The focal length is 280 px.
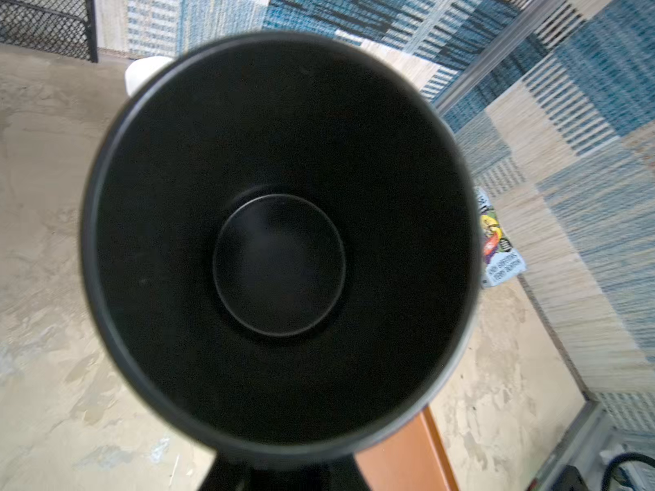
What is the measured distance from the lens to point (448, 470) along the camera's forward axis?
38.2 cm

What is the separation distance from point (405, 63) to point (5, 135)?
709 mm

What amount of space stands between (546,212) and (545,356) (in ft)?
0.945

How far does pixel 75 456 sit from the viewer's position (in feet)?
0.665

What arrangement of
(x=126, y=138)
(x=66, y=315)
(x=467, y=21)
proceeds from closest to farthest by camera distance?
(x=126, y=138) → (x=66, y=315) → (x=467, y=21)

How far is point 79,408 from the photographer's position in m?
0.213

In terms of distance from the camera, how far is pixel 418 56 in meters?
0.641

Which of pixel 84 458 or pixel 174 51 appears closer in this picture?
pixel 84 458

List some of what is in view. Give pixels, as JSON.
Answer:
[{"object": "mug", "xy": [278, 263]}]

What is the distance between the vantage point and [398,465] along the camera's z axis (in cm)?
35.5

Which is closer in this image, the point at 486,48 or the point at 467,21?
the point at 467,21

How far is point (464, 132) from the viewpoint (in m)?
0.797

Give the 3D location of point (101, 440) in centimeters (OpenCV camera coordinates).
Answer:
(-19.3, 15.5, 21.5)

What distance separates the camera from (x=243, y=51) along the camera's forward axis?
0.061 metres

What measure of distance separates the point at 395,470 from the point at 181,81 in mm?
424

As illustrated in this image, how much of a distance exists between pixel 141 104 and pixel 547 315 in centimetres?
86.2

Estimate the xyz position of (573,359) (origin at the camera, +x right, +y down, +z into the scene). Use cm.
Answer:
(52.7, 23.0, 68.5)

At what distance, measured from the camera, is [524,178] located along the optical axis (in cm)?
70.6
